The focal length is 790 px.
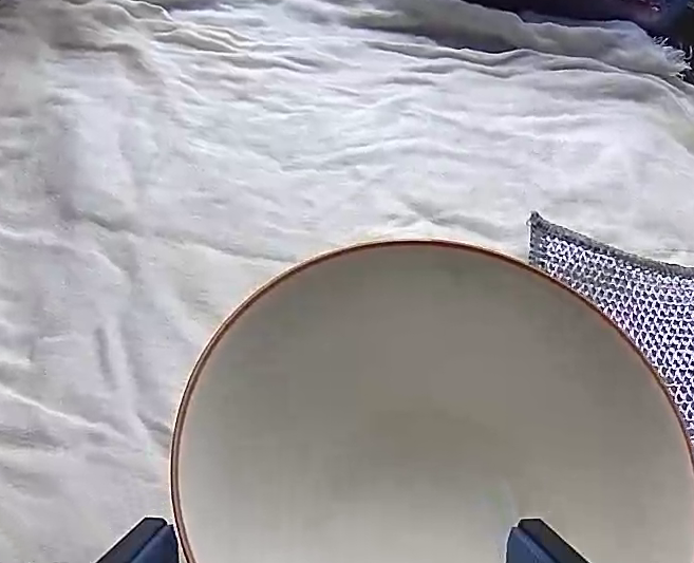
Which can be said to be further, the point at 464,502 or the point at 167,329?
the point at 167,329

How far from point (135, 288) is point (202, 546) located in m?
0.11

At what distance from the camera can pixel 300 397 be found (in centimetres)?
17.4

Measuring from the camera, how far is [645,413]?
17.4 centimetres

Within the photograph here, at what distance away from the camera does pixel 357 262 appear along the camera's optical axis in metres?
0.18

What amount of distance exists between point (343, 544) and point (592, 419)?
66 mm

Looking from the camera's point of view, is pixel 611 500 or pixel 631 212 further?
pixel 631 212

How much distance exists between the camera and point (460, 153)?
0.29m

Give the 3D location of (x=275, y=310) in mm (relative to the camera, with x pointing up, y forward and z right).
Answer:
(-6, 169, -15)

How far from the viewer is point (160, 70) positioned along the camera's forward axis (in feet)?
0.96

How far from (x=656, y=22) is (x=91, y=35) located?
0.28m

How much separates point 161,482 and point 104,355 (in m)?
0.04

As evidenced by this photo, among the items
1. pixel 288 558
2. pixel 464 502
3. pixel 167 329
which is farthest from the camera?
pixel 167 329

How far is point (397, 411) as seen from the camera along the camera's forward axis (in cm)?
18.8

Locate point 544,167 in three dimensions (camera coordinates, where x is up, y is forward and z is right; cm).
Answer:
(4.5, 29.8, 7.6)

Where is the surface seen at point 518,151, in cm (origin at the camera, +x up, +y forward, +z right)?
(5.1, 30.0, 6.6)

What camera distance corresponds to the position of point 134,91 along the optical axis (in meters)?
0.28

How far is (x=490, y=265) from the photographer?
0.19 metres

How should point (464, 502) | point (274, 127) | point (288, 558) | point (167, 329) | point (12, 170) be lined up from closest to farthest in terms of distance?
point (288, 558) → point (464, 502) → point (167, 329) → point (12, 170) → point (274, 127)

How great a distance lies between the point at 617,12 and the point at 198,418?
31.7cm

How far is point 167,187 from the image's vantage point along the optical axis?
0.26 m

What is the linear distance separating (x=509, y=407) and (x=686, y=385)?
9.4cm

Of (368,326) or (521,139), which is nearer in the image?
(368,326)
